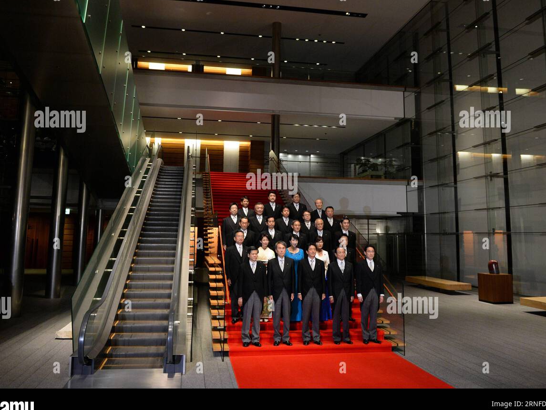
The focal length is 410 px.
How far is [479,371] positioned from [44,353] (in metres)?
6.22

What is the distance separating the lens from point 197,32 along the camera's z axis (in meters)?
18.5

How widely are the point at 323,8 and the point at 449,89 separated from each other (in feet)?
19.2

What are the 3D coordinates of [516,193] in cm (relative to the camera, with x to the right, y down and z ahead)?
(710, -35, 1199)

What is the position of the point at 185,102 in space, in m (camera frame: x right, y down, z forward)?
(-3.62, -4.23, 16.90)

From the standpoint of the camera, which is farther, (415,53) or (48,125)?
(415,53)

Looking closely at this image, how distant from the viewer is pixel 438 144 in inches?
617

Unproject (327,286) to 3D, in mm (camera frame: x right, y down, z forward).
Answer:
(898, 1335, 6720)

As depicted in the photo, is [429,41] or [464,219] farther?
[429,41]

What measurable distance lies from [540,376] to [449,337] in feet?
7.22

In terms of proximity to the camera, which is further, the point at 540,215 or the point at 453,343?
the point at 540,215

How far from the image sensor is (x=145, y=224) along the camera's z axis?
390 inches

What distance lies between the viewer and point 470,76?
1407 centimetres

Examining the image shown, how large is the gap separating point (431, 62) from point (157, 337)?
1532 centimetres

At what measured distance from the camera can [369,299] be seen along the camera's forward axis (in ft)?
22.0

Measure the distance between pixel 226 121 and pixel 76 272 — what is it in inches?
349

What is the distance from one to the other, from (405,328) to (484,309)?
11.3 ft

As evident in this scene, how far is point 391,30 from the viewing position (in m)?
18.2

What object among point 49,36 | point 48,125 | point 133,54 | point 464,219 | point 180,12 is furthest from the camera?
point 133,54

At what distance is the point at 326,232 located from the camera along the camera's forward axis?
8778 millimetres

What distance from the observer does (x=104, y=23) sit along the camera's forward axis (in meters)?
7.70

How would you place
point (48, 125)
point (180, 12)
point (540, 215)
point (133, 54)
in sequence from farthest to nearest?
point (133, 54) → point (180, 12) → point (540, 215) → point (48, 125)

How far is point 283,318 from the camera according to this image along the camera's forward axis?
6562 millimetres
